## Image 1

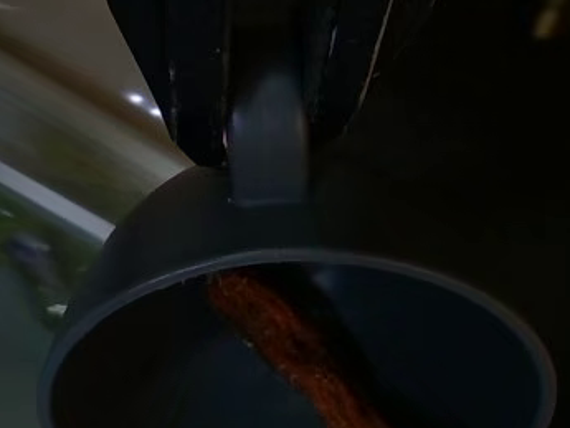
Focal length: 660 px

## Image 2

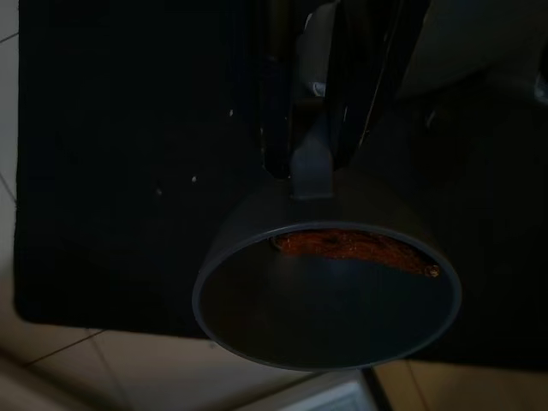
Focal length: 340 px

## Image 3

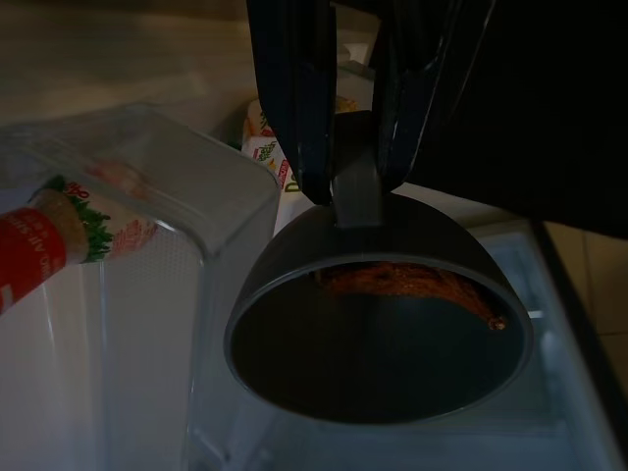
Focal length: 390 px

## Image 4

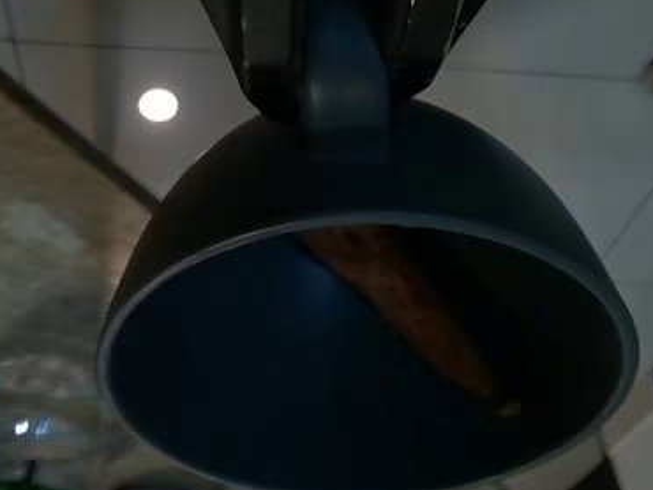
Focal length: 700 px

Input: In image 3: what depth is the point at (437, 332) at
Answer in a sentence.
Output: The point at (437, 332) lies at roughly 15 cm from the camera.
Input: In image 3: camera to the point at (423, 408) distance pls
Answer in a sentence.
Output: Looking through the camera, the point at (423, 408) is about 14 cm away.
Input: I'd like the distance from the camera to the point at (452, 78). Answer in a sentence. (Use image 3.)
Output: Looking through the camera, the point at (452, 78) is about 7 cm away.
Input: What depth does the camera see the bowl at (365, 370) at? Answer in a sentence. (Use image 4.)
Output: The camera is separated from the bowl at (365, 370) by 16 cm.
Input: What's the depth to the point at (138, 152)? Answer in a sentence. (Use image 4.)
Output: From the look of it, the point at (138, 152) is 24 cm from the camera.
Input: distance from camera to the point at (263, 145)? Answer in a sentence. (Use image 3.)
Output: The estimated depth of the point at (263, 145) from the camera is 34 cm.
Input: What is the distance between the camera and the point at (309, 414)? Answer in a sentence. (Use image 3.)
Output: From the look of it, the point at (309, 414) is 14 cm from the camera.
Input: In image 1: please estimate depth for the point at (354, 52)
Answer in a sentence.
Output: From where the picture was taken, the point at (354, 52) is about 8 cm away.
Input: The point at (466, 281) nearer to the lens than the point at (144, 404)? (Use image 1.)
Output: yes
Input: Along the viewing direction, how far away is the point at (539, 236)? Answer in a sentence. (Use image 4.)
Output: The point at (539, 236) has a depth from the camera of 9 cm.
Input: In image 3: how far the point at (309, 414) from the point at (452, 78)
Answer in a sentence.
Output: The segment joining the point at (309, 414) and the point at (452, 78) has a length of 12 cm.
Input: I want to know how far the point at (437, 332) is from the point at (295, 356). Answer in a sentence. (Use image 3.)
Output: The point at (437, 332) and the point at (295, 356) are 6 cm apart.
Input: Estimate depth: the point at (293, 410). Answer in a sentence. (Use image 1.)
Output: The point at (293, 410) appears at a camera distance of 16 cm.
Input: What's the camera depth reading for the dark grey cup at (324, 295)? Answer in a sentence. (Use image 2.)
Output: From the lens, the dark grey cup at (324, 295) is about 16 cm away.
